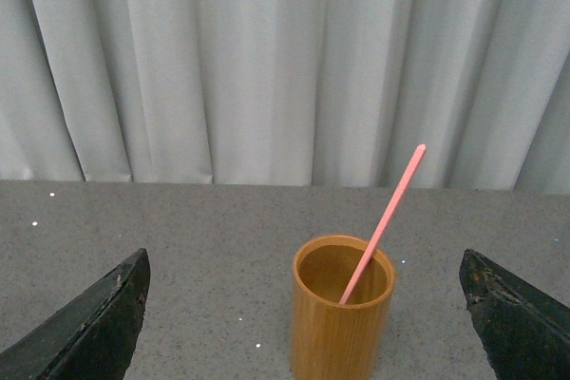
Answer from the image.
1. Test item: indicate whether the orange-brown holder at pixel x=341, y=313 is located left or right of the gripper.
right
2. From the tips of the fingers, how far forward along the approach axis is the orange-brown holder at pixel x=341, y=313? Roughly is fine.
12 centimetres
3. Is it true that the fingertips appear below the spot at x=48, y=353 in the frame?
no
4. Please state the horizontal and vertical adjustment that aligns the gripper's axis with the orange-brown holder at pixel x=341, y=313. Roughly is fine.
right: 5 centimetres / down: 16 centimetres
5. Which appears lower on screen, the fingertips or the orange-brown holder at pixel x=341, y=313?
the orange-brown holder at pixel x=341, y=313
